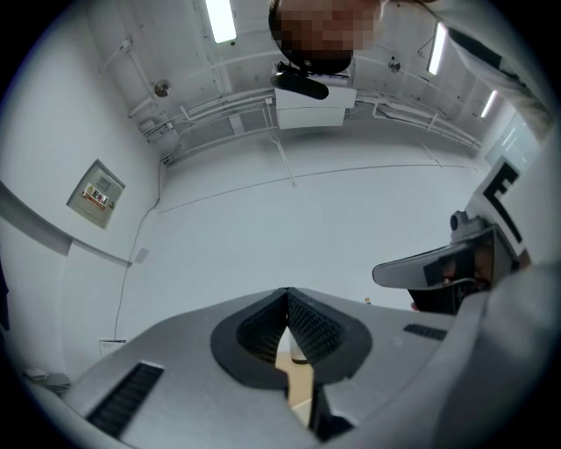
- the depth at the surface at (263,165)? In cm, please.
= 142
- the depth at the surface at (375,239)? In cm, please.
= 94
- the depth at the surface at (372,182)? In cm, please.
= 119
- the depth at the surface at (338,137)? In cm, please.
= 160
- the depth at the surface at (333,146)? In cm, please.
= 149
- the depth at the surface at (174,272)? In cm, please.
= 96
